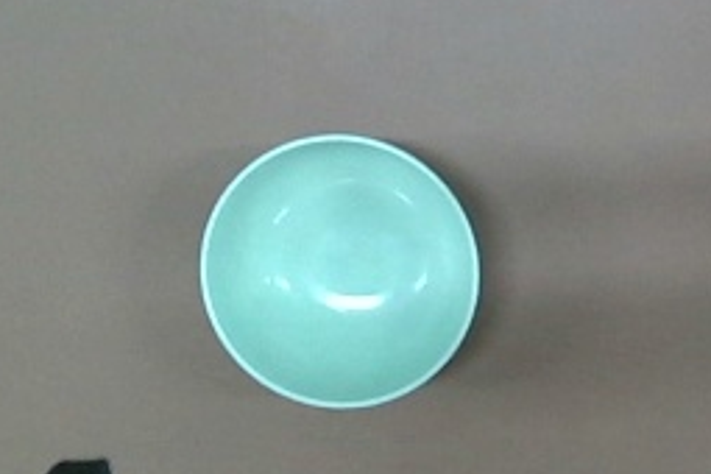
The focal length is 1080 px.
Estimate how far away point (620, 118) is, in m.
0.566
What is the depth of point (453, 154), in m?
0.571
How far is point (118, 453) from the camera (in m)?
0.588
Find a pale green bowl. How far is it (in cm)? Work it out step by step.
Location: (338, 271)
Opposite edges: (199, 271), (480, 271)
Size in the image = 480 - 199 = 281 px
True size ~ 14.0 cm
Distance from the camera = focal length * true size / size in the image = 1080 * 14.0 / 281 = 53.8 cm
